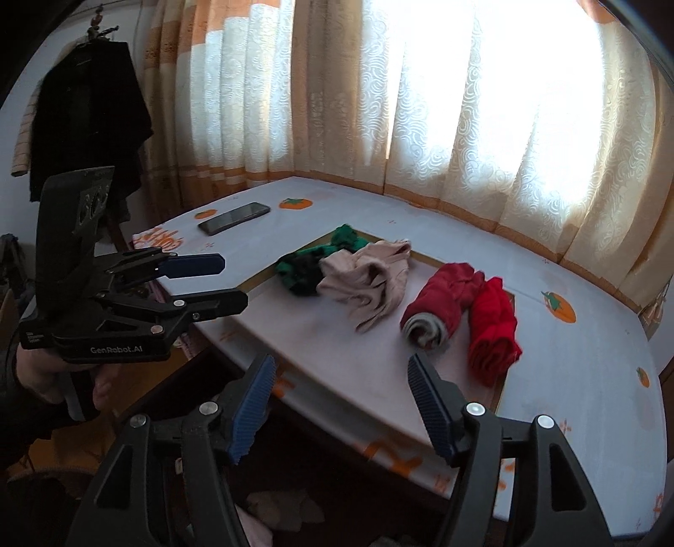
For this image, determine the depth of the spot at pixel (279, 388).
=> approx. 22.4 centimeters
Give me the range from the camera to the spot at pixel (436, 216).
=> approx. 57.6 centimeters
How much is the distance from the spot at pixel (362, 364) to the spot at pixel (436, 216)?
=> approx. 45.7 centimeters
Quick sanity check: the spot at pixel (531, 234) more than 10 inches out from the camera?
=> yes
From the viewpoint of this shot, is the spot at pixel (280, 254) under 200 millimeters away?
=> no
